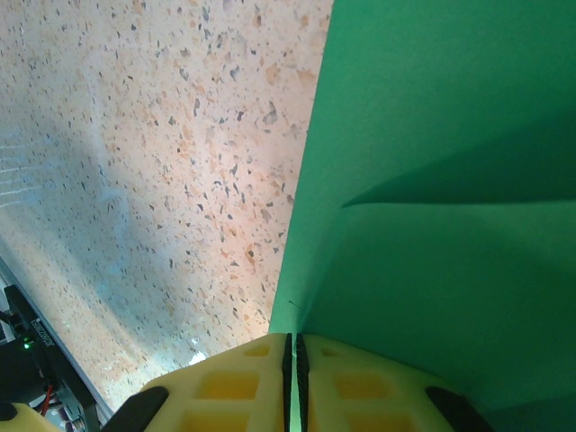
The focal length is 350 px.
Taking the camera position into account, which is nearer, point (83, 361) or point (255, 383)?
point (255, 383)

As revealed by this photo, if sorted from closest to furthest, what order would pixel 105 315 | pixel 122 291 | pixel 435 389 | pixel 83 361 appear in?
pixel 435 389
pixel 122 291
pixel 105 315
pixel 83 361

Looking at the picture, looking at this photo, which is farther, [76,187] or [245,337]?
[76,187]

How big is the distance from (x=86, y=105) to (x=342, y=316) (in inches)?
5.10

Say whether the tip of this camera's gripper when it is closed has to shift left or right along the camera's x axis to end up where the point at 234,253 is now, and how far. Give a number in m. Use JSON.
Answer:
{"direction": "left", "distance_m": 0.018}

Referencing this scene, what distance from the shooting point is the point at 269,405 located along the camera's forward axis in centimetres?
5.7

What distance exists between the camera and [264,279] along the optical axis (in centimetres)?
9.8

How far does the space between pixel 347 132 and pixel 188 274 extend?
0.084 m

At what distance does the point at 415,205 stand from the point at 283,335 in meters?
0.046

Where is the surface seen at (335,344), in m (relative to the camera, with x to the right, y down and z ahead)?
(0.011, 0.029, 0.081)

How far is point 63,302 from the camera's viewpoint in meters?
0.268

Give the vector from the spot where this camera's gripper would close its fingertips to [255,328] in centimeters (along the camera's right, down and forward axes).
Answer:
(-1.2, -0.1, 1.5)

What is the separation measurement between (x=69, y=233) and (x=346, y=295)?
7.53 inches

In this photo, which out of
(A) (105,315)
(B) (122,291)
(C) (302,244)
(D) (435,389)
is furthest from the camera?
(A) (105,315)

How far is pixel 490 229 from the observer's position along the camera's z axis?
54 mm

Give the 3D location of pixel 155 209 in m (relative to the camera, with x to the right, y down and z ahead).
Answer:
(-0.049, -0.004, 0.128)

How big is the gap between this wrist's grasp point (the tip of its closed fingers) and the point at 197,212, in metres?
0.050

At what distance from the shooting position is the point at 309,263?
3.26 inches

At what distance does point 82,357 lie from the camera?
0.931 ft

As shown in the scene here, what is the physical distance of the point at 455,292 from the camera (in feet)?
0.199

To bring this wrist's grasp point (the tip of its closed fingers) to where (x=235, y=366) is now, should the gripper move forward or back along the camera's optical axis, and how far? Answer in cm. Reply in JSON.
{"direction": "back", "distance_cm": 2.3}

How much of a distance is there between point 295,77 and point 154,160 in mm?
66

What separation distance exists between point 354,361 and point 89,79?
13.5 cm

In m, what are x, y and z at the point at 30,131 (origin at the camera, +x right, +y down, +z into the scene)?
(-0.148, -0.050, 0.199)

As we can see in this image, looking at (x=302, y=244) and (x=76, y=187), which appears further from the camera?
(x=76, y=187)

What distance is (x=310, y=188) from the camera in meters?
0.076

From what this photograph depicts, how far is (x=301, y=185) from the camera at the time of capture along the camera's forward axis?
77 millimetres
